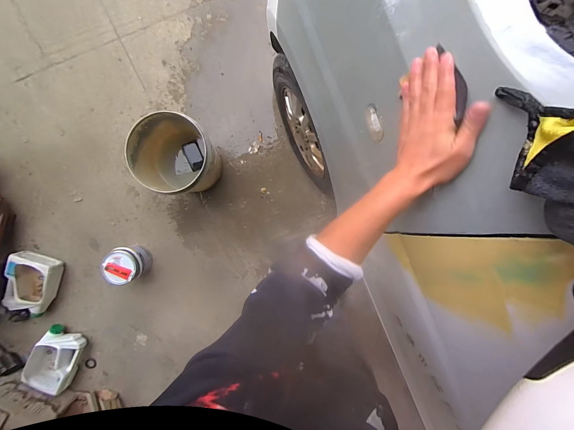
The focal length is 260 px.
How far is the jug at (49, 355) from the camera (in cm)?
135.2
